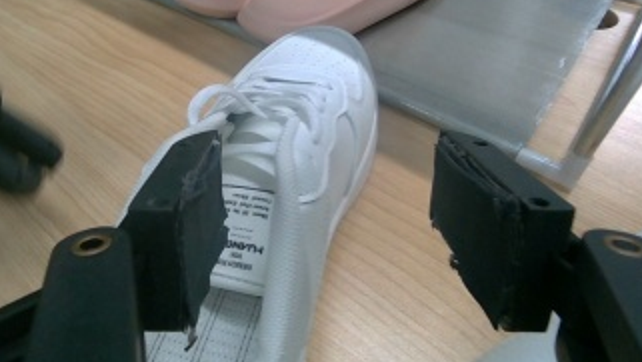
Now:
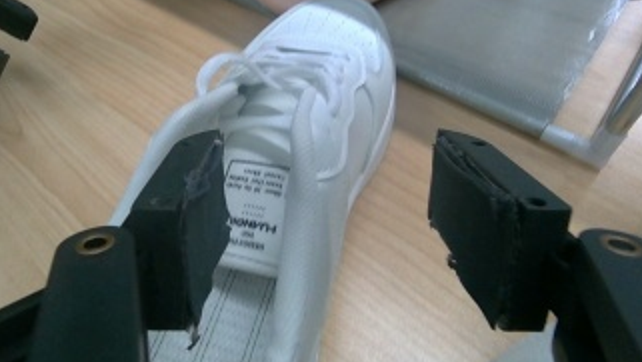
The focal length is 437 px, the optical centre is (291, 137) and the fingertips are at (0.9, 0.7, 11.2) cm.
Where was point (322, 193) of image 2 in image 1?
[304, 216]
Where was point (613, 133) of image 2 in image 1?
[581, 153]
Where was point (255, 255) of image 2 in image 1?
[243, 275]
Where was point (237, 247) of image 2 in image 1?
[226, 267]
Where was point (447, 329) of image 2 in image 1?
[428, 345]
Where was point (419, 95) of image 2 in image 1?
[400, 120]
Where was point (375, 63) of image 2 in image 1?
[356, 91]
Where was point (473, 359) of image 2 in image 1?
out of view
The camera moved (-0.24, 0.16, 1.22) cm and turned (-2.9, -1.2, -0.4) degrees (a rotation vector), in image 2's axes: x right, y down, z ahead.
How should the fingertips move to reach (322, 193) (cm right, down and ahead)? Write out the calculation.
Match in image 1: (304, 216)
Lens distortion: small
Corrected for the turn = (304, 216) rotated by (2.9, 1.2, 0.4) degrees = (313, 194)
Parallax in x = 313 - 322 = -9 px, too small to triangulate
Estimated depth: about 15.6 cm
Right of the camera = (x - centre x) * depth / focal length = (322 - 291) * 15.6 / 437 = 1.1 cm
Down from the camera = (y - centre y) * depth / focal length = (193 - 137) * 15.6 / 437 = 2.0 cm
Offset = (right, down, depth) - fingertips = (1.1, 2.0, 15.6) - (0.9, 0.7, 11.2) = (0.2, 1.3, 4.4) cm
Between the fingers? no
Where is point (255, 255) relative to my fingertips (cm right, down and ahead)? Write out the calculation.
Match in image 1: (243, 275)
Lens distortion: small
Corrected for the turn = (243, 275) rotated by (2.9, 1.2, 0.4) degrees = (252, 250)
Parallax in y = 250 - 255 = -5 px, too small to triangulate
Estimated depth: about 18.6 cm
Right of the camera = (x - centre x) * depth / focal length = (255 - 291) * 18.6 / 437 = -1.5 cm
Down from the camera = (y - centre y) * depth / focal length = (255 - 137) * 18.6 / 437 = 5.0 cm
Offset = (right, down, depth) - fingertips = (-1.5, 5.0, 18.6) - (0.9, 0.7, 11.2) = (-2.4, 4.3, 7.4) cm
Between the fingers? no
